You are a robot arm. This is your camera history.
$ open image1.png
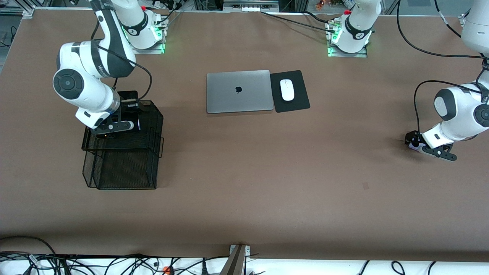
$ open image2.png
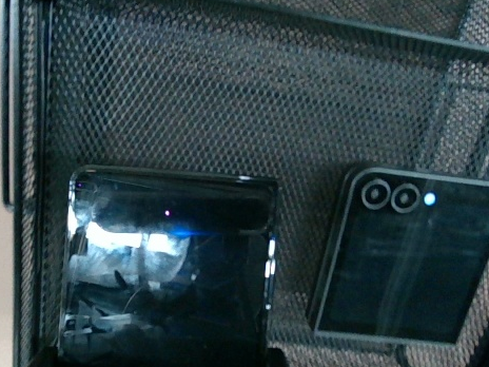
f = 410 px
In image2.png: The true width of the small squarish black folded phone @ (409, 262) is 2.9 inches.
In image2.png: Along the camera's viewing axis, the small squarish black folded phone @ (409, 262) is 7.1 inches out.
